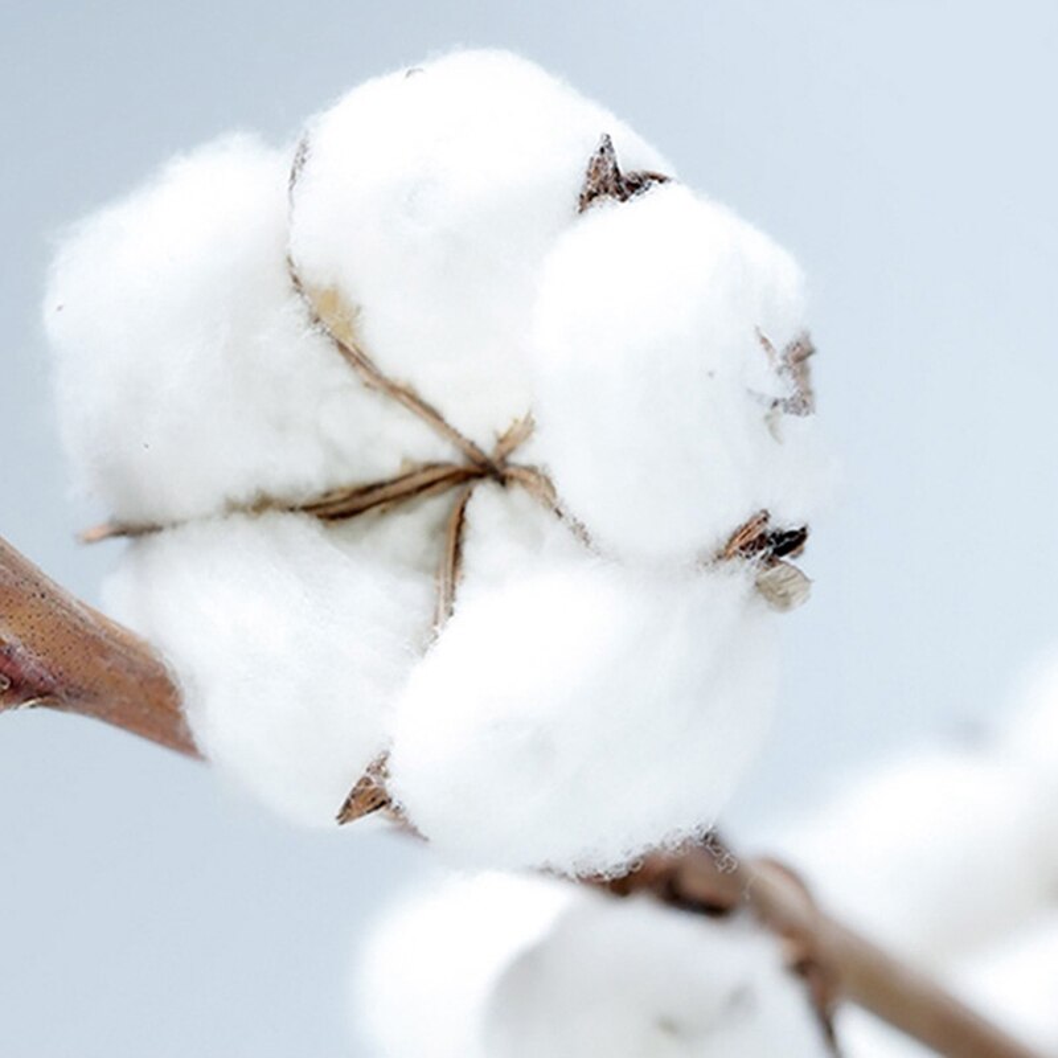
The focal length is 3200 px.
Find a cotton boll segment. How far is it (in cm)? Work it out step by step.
Pixel: (208, 351)
Opposite edges: (128, 200), (283, 497)
Size in pixels = √((283 - 128)² + (497 - 200)²) = 335 px
Physical size ≈ 2.8 cm
Distance from the camera = focal length · physical size / size in pixels = 3200 · 2.8 / 335 = 26.7 cm
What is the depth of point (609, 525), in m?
0.249
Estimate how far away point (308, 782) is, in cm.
26.5
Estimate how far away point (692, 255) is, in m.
0.246
